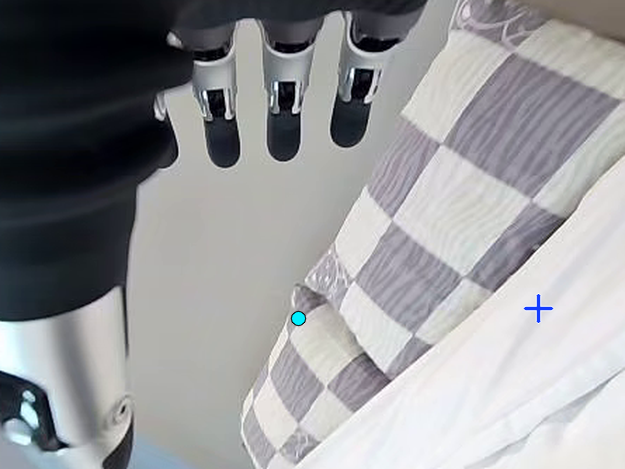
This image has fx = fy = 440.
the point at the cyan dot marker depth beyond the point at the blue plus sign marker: 595 millimeters
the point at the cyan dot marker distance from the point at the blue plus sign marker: 658 millimeters
